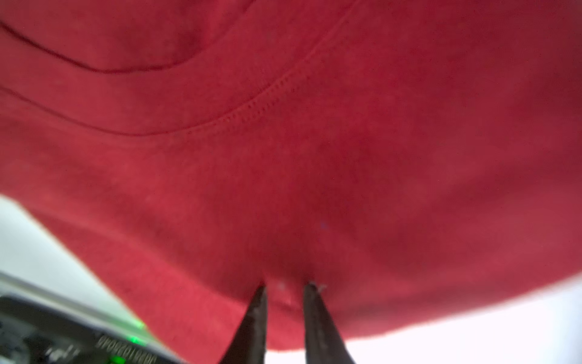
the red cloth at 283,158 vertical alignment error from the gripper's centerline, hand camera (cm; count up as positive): 5.8
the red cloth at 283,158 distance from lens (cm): 8.3
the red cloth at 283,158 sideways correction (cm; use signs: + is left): 0.2
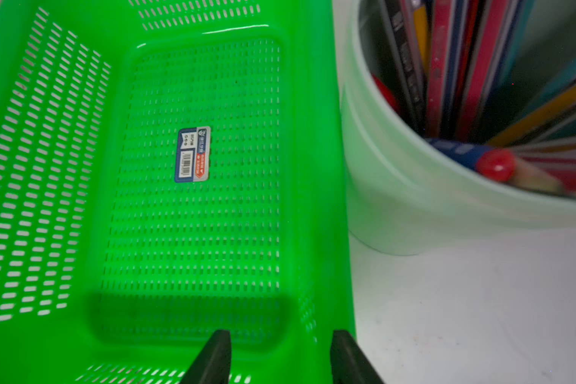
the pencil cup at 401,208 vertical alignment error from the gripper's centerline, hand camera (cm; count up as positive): 3.6
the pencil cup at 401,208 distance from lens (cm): 10.8
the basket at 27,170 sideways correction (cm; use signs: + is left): 19.6
